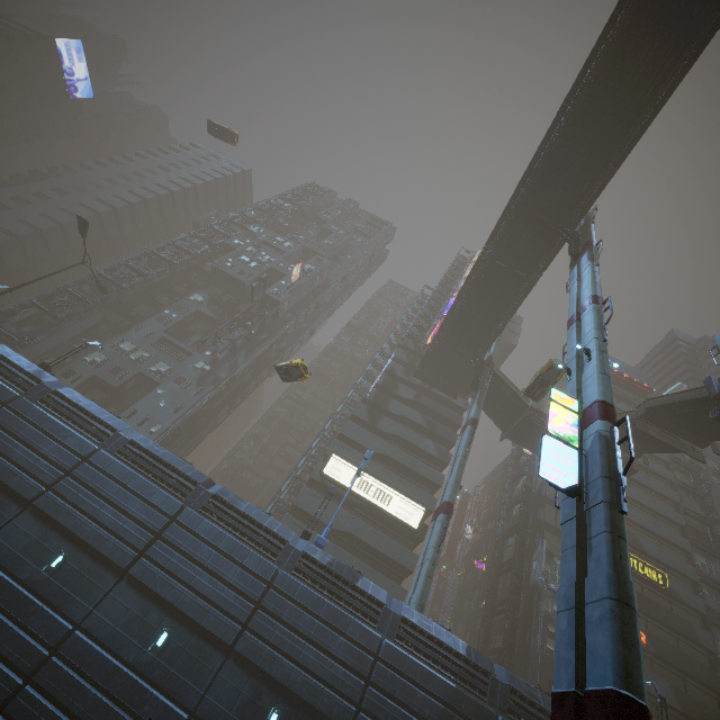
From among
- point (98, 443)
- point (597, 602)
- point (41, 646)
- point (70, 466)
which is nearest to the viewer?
point (597, 602)

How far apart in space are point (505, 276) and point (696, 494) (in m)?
38.7

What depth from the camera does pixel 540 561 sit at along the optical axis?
111 ft

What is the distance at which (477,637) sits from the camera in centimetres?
3706

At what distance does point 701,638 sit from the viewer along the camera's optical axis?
31.2 metres

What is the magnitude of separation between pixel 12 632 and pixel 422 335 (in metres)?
47.9

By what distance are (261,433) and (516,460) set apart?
4341cm

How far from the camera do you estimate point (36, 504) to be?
57.4 feet

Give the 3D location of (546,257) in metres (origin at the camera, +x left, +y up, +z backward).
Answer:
(-16.52, 9.13, -31.94)

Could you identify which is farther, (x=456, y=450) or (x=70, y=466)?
(x=456, y=450)

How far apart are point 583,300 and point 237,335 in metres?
36.8

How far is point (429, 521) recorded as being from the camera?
75.2 meters

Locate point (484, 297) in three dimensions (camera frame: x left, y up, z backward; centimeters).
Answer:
(-1251, 628, -3622)

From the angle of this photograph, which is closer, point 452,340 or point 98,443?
point 98,443

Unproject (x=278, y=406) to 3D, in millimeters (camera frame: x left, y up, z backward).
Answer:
(16242, -9297, -71688)

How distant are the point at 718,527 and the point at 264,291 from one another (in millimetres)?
62073

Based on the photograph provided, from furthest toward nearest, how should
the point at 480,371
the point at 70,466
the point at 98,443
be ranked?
the point at 480,371 > the point at 98,443 > the point at 70,466

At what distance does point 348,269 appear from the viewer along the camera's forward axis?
217 ft

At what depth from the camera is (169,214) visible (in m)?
70.9

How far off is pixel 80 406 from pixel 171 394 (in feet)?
59.0

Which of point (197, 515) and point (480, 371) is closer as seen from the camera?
point (197, 515)

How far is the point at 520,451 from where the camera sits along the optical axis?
160 ft

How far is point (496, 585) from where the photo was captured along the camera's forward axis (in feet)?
122
